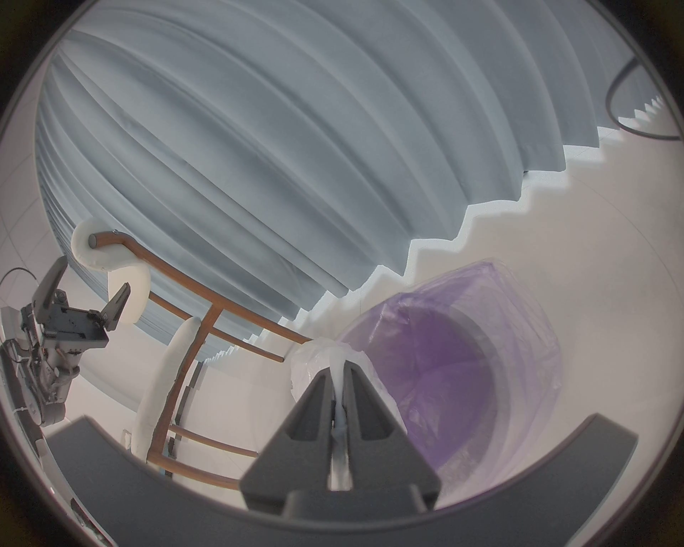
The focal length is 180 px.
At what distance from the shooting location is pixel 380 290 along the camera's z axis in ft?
1.99

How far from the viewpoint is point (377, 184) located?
46.4 cm

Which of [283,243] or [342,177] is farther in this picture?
[283,243]

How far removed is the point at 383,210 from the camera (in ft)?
1.67

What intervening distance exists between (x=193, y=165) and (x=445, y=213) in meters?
0.67

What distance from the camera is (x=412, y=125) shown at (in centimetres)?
33.2

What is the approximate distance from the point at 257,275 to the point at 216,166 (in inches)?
15.65

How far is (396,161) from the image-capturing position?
0.36 meters

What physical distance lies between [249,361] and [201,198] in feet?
3.27

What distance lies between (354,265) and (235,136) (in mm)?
523

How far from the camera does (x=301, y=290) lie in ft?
2.42

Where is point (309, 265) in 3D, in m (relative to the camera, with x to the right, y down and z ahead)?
(-0.101, -0.029, 0.584)

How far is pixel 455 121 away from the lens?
0.29m

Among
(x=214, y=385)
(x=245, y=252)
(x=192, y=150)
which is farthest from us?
(x=214, y=385)

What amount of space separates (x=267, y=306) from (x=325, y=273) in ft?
1.23

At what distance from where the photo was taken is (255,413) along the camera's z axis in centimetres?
69.4

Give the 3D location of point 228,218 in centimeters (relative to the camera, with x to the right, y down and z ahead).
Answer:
(-37.3, -18.6, 54.3)

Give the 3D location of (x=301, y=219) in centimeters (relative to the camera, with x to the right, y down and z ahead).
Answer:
(-11.1, -15.3, 50.6)

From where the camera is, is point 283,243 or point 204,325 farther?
point 283,243

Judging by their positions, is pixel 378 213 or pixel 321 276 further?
pixel 321 276

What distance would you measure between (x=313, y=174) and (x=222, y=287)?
70.4cm

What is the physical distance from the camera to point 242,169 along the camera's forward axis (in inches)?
16.06

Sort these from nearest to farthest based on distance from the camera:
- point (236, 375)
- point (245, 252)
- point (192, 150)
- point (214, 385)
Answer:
point (192, 150), point (245, 252), point (236, 375), point (214, 385)
